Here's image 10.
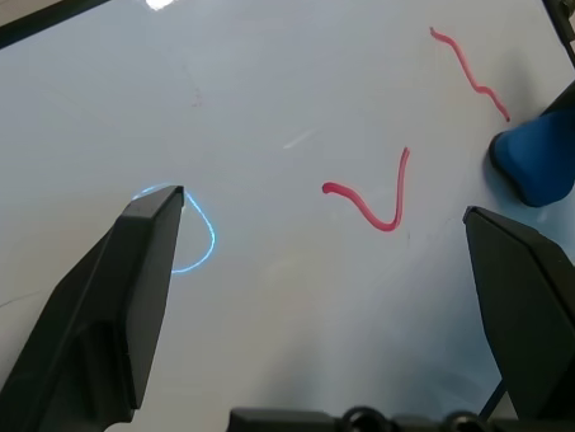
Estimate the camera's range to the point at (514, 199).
About 25cm.
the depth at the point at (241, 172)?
About 17cm.
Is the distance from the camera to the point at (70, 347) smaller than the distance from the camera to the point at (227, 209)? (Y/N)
Y.
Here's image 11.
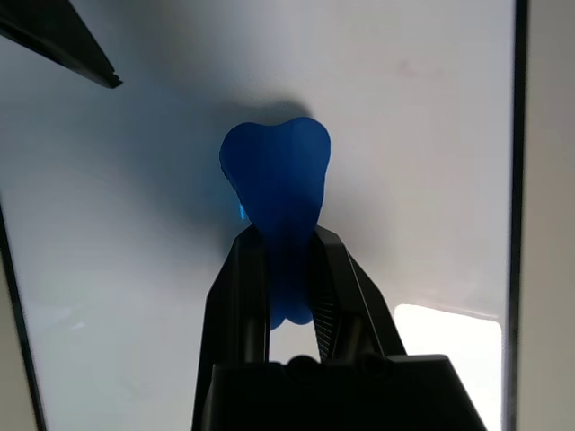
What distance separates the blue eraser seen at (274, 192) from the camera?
About 12cm.
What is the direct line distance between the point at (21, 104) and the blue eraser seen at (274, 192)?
About 11cm.
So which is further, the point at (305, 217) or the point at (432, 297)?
The point at (432, 297).
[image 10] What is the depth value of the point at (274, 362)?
About 17cm.
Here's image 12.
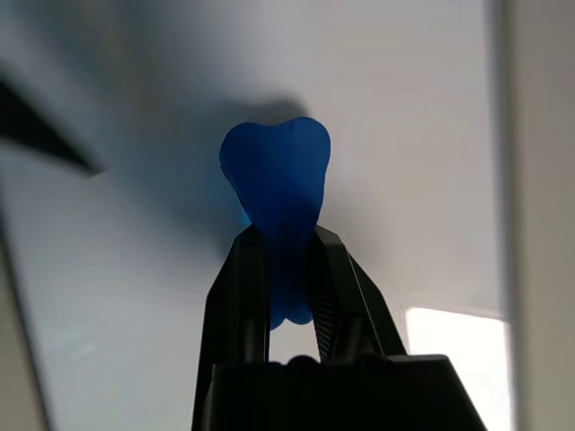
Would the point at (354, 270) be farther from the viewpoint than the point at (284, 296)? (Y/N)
N.
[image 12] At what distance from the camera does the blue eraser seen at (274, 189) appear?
About 13cm.
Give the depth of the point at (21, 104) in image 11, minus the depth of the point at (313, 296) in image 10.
-5cm.
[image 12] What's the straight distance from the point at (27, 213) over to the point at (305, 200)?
About 12cm.
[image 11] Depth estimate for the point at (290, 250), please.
About 13cm.
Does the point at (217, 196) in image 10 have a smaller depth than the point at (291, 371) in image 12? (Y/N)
N.
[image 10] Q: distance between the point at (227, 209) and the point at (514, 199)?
About 16cm.
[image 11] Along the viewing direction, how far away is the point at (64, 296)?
About 16cm.
